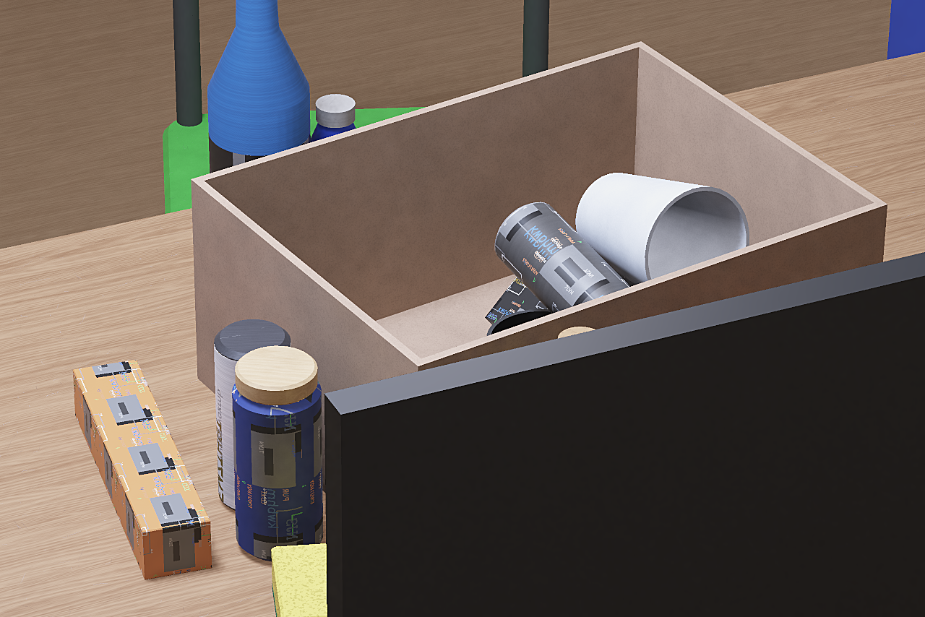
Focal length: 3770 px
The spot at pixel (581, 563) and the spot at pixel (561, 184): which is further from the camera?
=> spot at pixel (561, 184)
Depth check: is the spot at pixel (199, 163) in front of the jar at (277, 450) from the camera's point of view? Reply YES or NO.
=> NO
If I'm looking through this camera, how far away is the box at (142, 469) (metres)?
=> 2.63
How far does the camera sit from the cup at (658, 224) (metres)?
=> 2.76
